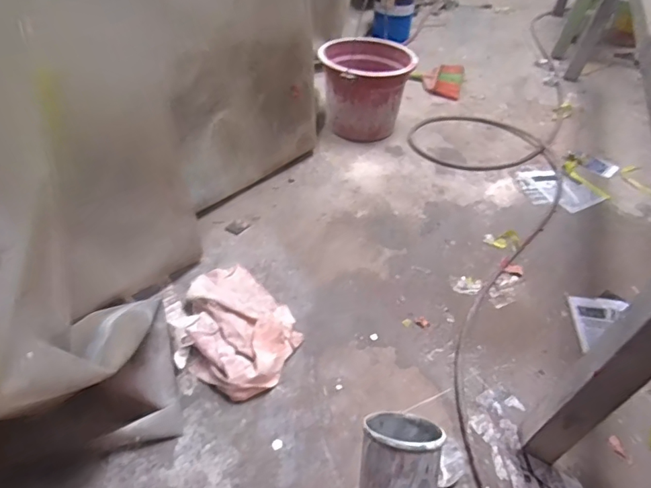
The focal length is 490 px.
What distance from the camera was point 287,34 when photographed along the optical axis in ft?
3.640

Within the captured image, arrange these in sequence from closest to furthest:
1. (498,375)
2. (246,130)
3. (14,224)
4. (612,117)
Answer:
(14,224), (498,375), (246,130), (612,117)

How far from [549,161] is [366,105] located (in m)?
0.583

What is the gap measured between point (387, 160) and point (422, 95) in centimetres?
50.4

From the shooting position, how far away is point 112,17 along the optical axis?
2.540 ft

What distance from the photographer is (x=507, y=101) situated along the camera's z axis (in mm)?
1774

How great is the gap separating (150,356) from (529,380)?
2.127ft

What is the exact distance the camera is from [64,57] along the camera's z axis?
0.737 meters

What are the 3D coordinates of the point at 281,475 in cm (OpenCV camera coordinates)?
(-6.5, 34.5, 72.0)

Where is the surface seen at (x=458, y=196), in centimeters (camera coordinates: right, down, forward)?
(35.7, -12.7, 130.4)

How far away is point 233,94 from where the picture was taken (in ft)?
3.613

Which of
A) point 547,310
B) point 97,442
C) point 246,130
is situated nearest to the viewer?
point 97,442

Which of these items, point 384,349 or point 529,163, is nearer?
point 384,349

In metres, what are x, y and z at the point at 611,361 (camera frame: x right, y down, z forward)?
(0.330, 0.136, 0.559)

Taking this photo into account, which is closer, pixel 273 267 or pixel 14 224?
pixel 14 224

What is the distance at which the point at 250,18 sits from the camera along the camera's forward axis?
1.035m

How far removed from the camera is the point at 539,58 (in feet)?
7.034

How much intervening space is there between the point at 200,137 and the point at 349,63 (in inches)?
24.67

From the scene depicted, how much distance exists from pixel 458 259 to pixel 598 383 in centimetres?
54.3

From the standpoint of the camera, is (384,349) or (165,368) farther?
(384,349)

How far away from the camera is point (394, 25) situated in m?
2.262

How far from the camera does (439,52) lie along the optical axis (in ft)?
7.397

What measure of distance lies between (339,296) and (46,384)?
620 mm
